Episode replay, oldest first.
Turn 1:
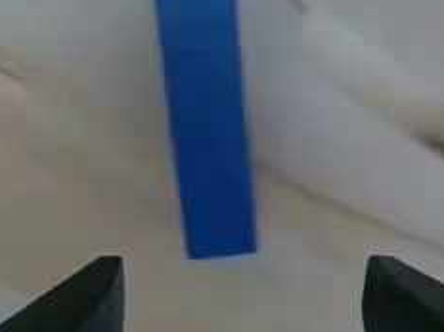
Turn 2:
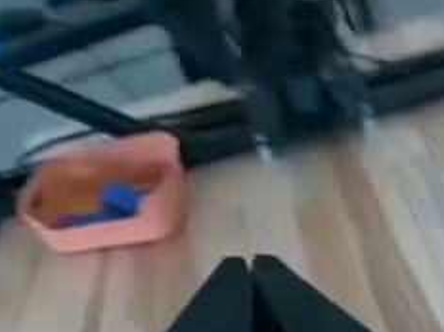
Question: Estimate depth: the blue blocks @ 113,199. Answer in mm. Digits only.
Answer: 599

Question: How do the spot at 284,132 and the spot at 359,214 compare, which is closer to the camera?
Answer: spot at 359,214

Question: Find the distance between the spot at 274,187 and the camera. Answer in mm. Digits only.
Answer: 602

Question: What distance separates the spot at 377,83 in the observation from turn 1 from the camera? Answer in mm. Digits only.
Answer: 136

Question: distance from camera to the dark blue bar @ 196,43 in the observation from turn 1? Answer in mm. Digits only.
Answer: 108

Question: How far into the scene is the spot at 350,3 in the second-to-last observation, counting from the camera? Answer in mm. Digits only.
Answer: 133

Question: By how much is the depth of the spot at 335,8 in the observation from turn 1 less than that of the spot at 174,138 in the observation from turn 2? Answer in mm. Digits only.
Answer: 485

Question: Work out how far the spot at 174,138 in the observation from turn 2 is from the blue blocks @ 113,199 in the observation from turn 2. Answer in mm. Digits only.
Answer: 85

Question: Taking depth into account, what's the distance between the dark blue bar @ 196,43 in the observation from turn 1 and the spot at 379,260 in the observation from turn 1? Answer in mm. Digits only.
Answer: 49

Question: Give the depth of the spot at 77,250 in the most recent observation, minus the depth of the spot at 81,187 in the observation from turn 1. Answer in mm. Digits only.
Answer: 471

